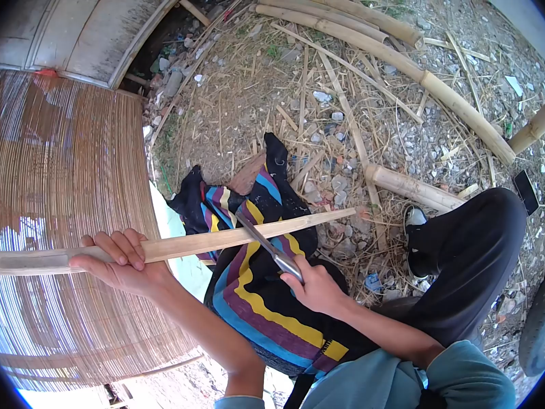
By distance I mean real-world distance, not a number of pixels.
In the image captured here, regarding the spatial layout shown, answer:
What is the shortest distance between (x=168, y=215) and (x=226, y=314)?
1.13 meters

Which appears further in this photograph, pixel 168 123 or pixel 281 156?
pixel 168 123

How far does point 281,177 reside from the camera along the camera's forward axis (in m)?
0.83

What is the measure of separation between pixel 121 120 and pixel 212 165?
0.92 metres

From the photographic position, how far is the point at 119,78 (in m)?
1.17

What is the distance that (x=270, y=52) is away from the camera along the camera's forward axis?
0.90 metres

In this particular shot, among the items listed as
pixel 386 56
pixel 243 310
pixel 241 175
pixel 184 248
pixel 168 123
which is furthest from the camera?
pixel 168 123

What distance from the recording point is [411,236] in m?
0.55

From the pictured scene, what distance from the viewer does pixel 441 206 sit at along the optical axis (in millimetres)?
506

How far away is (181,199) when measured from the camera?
1.11 meters

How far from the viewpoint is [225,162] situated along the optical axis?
107.8cm

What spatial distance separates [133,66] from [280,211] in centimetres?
238.6

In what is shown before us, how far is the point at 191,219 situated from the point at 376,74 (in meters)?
1.15

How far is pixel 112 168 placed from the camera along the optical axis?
3.523 feet

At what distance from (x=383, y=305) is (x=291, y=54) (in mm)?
1169

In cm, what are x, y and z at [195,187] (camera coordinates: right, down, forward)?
(-42.8, -9.1, 110.7)

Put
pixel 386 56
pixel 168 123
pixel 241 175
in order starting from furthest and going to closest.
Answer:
pixel 168 123, pixel 241 175, pixel 386 56

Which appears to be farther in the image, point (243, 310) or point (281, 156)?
point (281, 156)

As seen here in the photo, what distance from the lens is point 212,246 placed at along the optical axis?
28.9 centimetres

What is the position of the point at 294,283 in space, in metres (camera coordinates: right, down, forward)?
(0.037, 0.136, 0.344)

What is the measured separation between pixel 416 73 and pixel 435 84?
0.266 feet

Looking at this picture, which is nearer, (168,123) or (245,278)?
(245,278)

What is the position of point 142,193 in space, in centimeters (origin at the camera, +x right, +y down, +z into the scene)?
(-90.7, -6.7, 125.6)
